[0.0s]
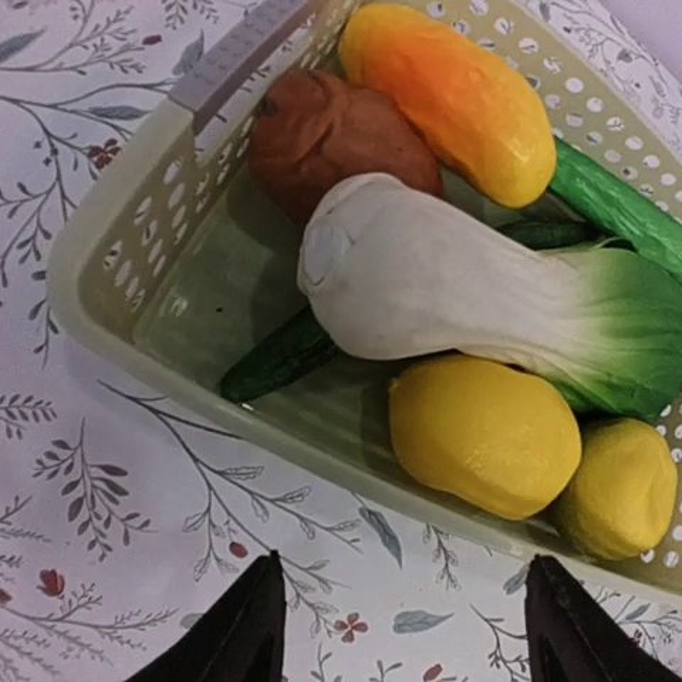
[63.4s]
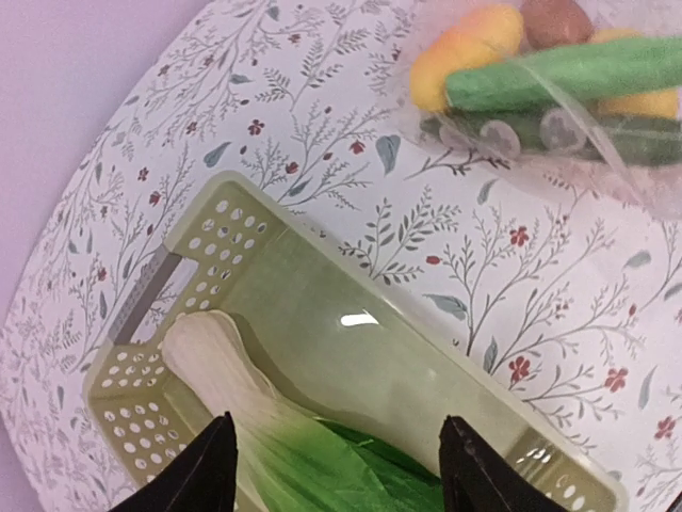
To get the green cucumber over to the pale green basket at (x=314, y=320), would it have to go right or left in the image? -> Left.
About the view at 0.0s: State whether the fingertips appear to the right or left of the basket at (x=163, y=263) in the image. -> Right.
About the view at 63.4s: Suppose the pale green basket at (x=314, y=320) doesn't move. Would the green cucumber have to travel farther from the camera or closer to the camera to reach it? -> Farther.
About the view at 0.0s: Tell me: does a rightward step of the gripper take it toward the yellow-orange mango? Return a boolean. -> True
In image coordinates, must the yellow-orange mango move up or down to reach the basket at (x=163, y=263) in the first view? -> Down.
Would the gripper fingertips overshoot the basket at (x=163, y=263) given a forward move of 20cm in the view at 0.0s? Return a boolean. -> True
